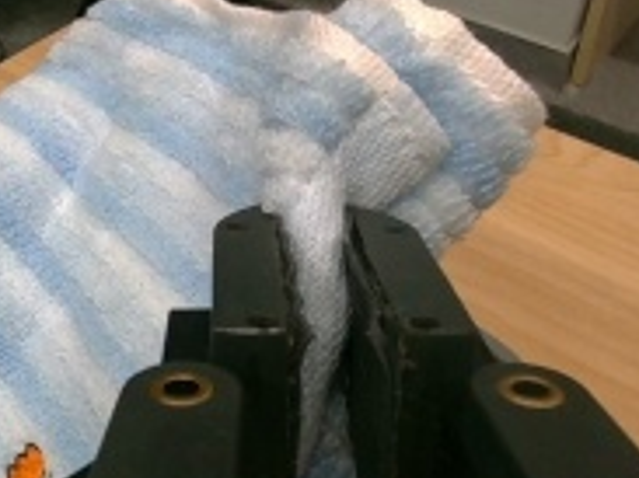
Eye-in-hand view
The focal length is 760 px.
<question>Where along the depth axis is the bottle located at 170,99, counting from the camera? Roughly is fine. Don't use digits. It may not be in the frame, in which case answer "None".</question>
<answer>None</answer>
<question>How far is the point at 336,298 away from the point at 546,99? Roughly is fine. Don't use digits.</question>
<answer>one thousand three hundred seventy-five millimetres</answer>
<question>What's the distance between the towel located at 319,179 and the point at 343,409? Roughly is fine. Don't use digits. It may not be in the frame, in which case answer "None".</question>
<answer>thirty-three millimetres</answer>
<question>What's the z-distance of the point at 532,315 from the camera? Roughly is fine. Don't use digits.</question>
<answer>three hundred eleven millimetres</answer>
